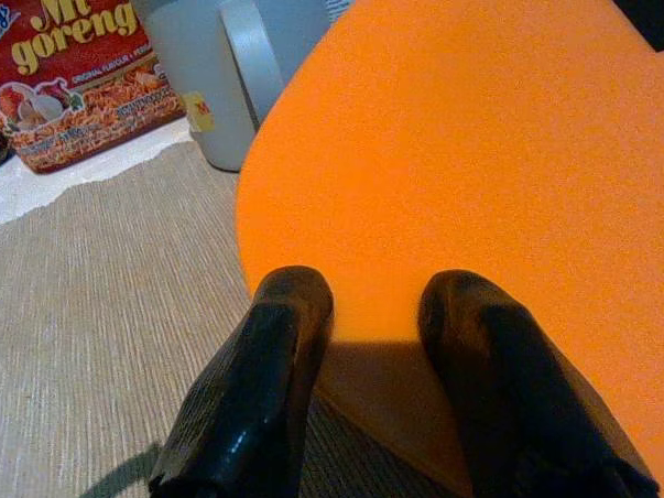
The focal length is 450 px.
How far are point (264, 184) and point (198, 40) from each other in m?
0.080

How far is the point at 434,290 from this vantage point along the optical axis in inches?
3.72

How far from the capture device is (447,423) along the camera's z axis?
0.088 meters

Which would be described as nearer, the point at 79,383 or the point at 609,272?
the point at 609,272

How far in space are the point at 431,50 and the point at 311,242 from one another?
79 millimetres

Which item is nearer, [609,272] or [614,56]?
[609,272]

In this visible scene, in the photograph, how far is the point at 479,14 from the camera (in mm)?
148

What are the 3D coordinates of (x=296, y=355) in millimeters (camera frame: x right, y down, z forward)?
(-5, 17, 71)

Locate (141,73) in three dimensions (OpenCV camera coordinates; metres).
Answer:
(-0.120, -0.110, 0.283)

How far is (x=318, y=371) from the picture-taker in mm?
92

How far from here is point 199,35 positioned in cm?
17.7

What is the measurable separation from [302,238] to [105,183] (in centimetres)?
18.2

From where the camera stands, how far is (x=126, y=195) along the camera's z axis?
239mm

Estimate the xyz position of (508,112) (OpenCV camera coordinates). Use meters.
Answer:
(0.052, -0.040, 0.130)

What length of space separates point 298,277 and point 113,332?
9.8 cm

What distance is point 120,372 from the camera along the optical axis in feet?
0.474

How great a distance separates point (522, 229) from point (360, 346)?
50 millimetres

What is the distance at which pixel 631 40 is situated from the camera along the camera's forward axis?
0.129 meters

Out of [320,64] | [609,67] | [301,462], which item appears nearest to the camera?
[301,462]

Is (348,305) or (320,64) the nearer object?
(348,305)

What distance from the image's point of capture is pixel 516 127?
12.7cm

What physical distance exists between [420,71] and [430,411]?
107mm

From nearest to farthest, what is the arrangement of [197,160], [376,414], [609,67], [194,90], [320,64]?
[376,414] → [609,67] → [320,64] → [194,90] → [197,160]
